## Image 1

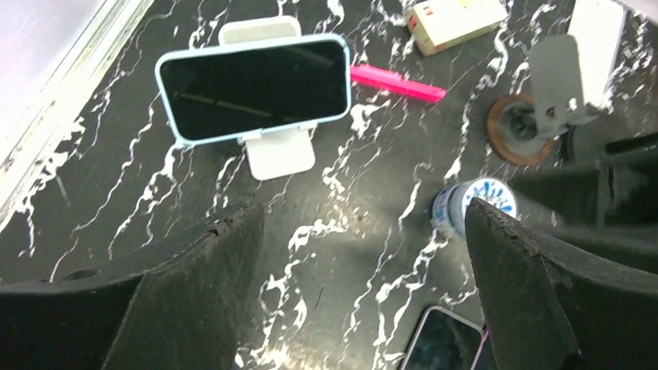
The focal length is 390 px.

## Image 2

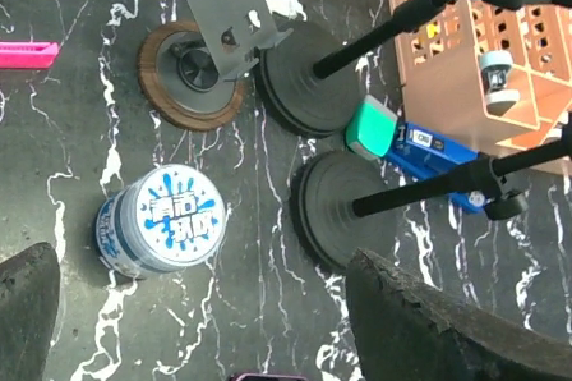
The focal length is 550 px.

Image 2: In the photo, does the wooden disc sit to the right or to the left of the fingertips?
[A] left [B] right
[A] left

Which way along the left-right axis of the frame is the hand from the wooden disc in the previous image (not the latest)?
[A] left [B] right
[A] left

